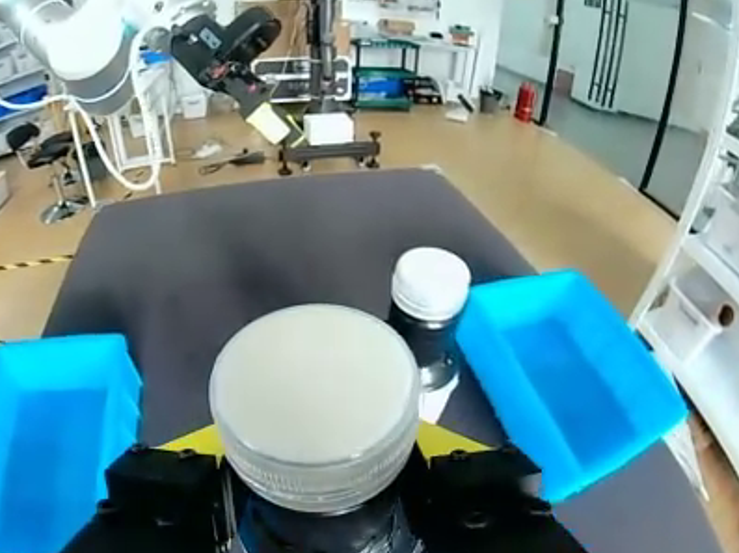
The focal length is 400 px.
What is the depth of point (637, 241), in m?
2.034
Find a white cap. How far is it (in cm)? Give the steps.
Position in the image: (430, 280)
Opposite edges: (392, 276), (467, 291)
Span in pixels = sqrt((467 - 392)^2 + (291 - 276)^2) = 76 px
Real span: about 4.0 cm
Depth = focal length * real span / span in pixels = 400 * 4.0 / 76 = 21.1 cm
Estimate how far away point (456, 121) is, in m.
3.546
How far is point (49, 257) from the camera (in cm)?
171.4
